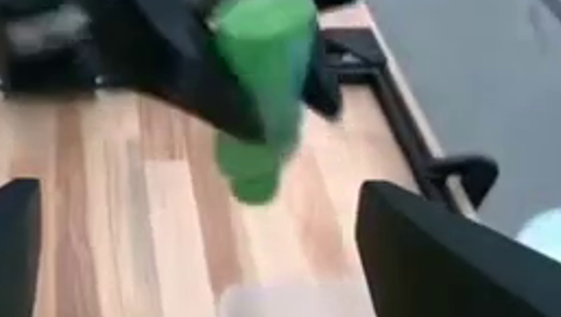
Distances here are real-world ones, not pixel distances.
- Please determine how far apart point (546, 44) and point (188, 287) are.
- Approximately 228 cm.
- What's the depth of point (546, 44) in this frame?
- Estimated at 261 cm.
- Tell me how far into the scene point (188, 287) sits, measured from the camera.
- It's roughly 62 cm from the lens.
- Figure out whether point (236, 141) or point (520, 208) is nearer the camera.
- Point (236, 141) sits closer.
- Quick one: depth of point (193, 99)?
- Estimated at 27 cm.
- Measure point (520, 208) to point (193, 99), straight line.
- Somewhere around 188 cm.
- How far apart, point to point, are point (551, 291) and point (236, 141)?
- About 21 cm.
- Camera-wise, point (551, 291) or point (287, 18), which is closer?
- point (551, 291)
